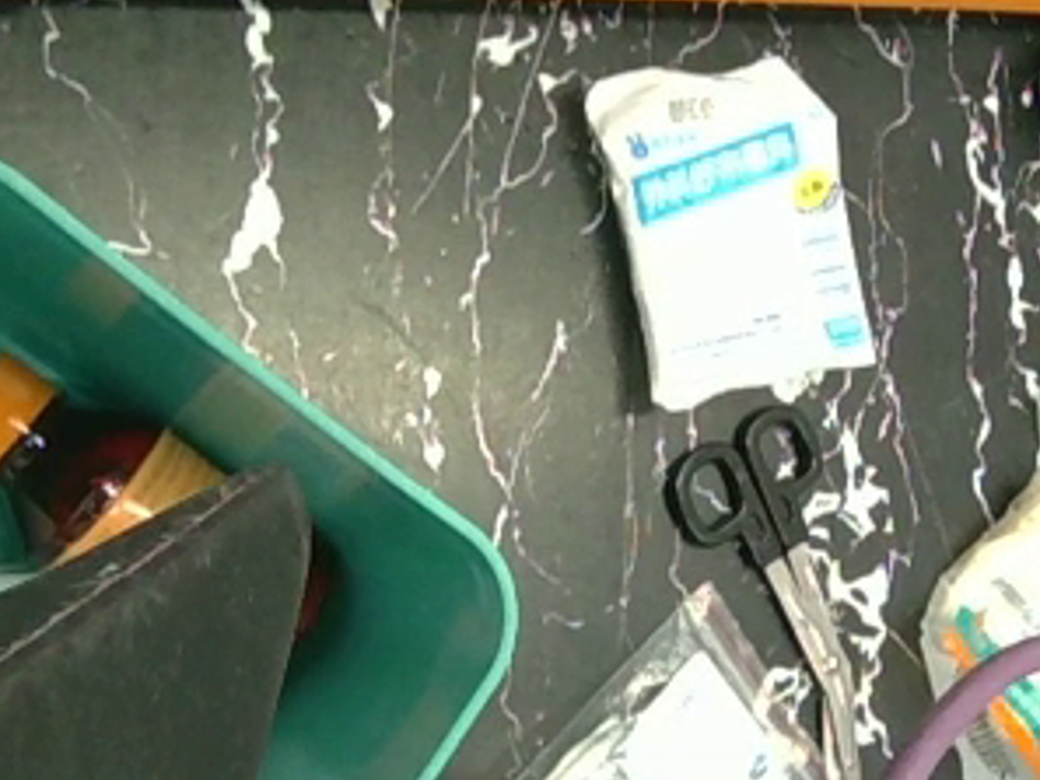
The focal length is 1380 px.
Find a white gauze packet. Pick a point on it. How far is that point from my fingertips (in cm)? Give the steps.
Where the fingertips would meet: at (696, 502), depth ≈ 14.9 cm
White gauze packet: at (719, 159), depth ≈ 46.1 cm
Ahead = object depth − fingertip depth = 46.1 − 14.9 = 31.2 cm
Right of the fingertips ≈ 0.4 cm
Down from the fingertips ≈ -7.5 cm
Total distance = √(ahead² + right² + down²) = √(31.2² + 0.4² + (-7.5)²) = 32.1 cm
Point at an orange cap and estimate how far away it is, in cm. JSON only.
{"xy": [5, 396], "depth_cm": 31.7}
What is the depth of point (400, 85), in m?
0.420
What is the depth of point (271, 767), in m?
0.331
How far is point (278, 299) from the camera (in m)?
0.393
